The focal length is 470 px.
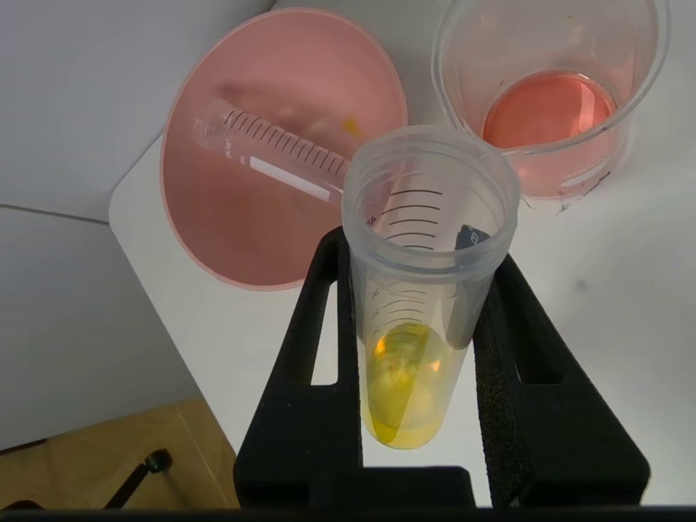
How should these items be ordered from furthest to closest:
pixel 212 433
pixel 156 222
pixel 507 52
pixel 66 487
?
pixel 66 487 → pixel 212 433 → pixel 156 222 → pixel 507 52

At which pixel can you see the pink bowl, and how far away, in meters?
(230,217), 0.298 meters

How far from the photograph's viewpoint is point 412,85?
29.5cm

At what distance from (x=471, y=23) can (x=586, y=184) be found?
0.113 m

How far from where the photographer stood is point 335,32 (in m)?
0.241

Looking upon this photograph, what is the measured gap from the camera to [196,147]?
0.950 ft

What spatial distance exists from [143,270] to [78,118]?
11.9 cm

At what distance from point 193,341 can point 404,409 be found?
0.260 meters

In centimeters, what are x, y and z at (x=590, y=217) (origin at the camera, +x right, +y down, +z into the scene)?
(13.2, -2.3, 24.6)

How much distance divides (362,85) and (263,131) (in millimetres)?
63

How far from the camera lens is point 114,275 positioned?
0.487 m

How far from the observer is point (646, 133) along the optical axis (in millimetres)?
238

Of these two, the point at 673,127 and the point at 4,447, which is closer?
the point at 673,127

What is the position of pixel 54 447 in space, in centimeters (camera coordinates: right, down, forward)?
(-96.7, 61.6, 158.3)

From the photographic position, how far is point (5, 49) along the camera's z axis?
26.7cm

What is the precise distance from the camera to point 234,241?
0.286 meters

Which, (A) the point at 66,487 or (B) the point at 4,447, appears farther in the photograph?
(A) the point at 66,487

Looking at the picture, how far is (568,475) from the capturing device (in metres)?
0.062
